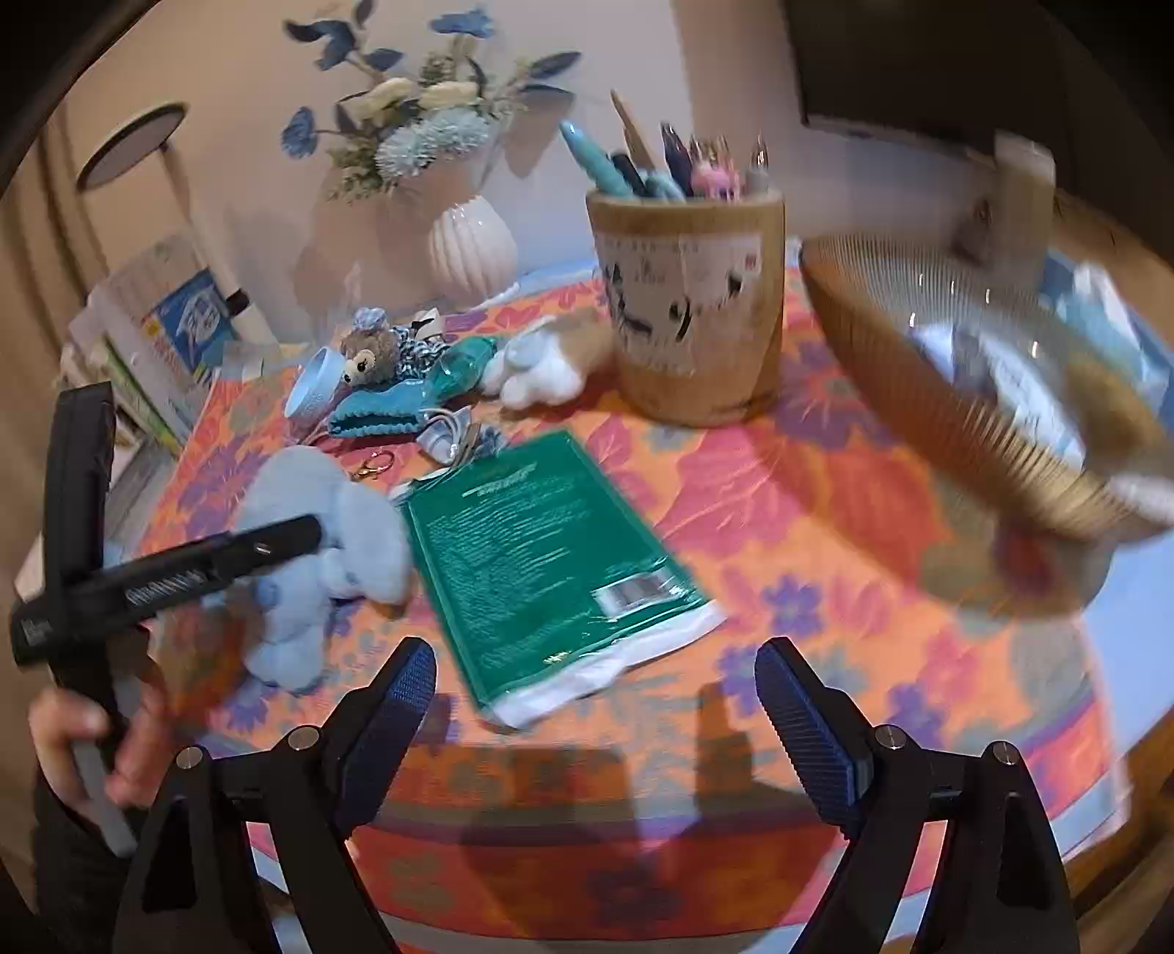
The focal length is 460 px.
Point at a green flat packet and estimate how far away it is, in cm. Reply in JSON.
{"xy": [544, 558], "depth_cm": 18.2}
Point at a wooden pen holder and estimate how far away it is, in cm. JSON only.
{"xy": [690, 294], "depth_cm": 17.9}
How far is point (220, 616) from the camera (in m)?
0.224
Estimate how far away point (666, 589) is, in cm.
16.8
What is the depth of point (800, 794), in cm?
11.8
